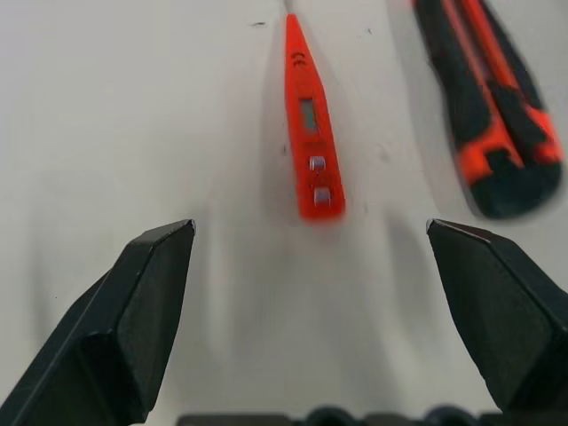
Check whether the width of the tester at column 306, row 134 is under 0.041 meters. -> yep
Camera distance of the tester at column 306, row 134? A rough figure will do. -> 0.13 meters
